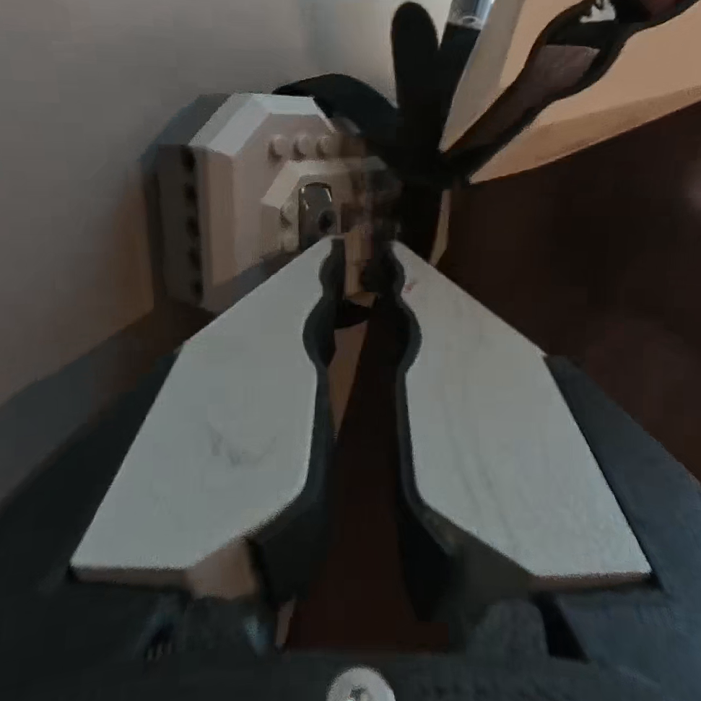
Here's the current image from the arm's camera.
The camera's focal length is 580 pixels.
Which one is deeper in the image, pixel [655, 332] or pixel [393, 411]?

pixel [393, 411]

Which one is deeper in the image, pixel [440, 446] or pixel [198, 169]?

pixel [198, 169]

Which one is deeper in the image, pixel [577, 238] or pixel [288, 483]?

pixel [577, 238]

Quick one: depth of pixel [608, 191] in centimetres?

21.9

Estimate the real-world distance between pixel [608, 191] and pixel [393, 411]. Report lengths in centimetres.

12.0

how far apart pixel [440, 446] and pixel [655, 332]
Report lengths in centimetres.

15.4

